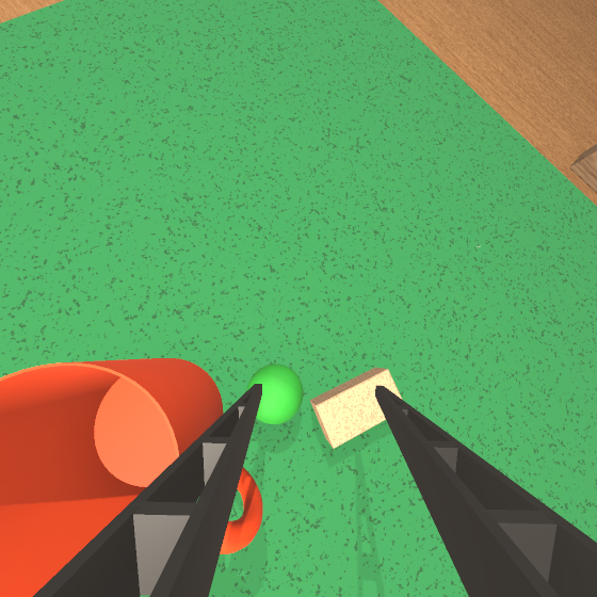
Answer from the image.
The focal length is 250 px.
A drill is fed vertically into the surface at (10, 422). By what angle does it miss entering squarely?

90 degrees

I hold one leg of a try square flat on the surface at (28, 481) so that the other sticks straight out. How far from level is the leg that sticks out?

0 degrees

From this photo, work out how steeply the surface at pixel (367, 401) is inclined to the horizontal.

0 degrees

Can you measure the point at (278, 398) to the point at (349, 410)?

55 mm

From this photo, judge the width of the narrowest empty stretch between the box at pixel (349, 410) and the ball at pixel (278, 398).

10 mm

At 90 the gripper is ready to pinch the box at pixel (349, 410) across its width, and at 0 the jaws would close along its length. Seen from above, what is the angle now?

24 degrees

